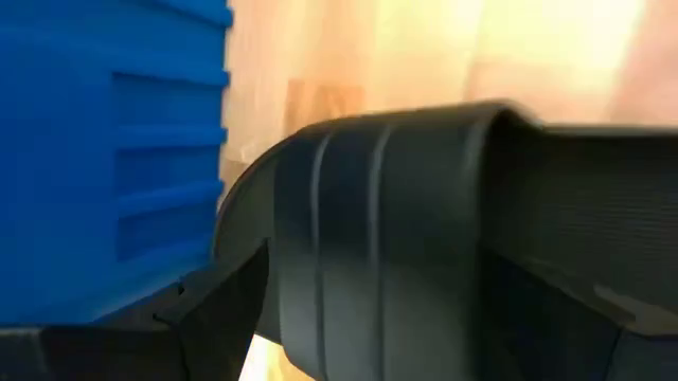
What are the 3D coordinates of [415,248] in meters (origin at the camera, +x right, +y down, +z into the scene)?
(0.021, 0.015, 0.098)

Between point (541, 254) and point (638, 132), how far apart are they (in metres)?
0.05

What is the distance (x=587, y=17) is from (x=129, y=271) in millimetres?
216

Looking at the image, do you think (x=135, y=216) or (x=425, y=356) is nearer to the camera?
(x=425, y=356)

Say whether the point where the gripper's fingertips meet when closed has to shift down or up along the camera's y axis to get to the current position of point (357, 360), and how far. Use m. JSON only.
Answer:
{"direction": "down", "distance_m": 0.037}

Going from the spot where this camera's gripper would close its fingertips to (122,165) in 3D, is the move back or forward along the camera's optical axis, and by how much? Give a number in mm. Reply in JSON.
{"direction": "forward", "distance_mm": 45}

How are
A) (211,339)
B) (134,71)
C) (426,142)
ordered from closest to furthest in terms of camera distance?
(211,339) → (426,142) → (134,71)

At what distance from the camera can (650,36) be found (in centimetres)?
10.4

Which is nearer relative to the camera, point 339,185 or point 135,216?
point 339,185

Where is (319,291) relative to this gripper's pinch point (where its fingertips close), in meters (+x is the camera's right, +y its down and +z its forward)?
(-0.018, 0.015, 0.010)

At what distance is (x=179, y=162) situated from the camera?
7.19 inches

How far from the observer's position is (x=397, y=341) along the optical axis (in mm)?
104

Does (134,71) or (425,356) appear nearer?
(425,356)

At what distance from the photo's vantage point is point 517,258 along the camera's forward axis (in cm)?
8.7

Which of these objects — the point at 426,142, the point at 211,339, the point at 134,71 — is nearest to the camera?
the point at 211,339

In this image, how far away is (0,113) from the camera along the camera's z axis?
114 millimetres

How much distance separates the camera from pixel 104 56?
0.14 meters

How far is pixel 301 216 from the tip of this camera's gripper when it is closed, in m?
0.03

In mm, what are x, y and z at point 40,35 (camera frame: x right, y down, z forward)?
(-106, -56, 120)

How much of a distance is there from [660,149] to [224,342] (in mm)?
132

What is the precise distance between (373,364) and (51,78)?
0.15m

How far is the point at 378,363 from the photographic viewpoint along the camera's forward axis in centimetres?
10.9

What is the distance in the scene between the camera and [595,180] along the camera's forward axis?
11.0 centimetres

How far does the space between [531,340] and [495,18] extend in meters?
0.11

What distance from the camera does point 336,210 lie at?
11.1 centimetres

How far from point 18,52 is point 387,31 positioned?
13.2 centimetres

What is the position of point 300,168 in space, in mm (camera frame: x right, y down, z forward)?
(-14, -9, 117)
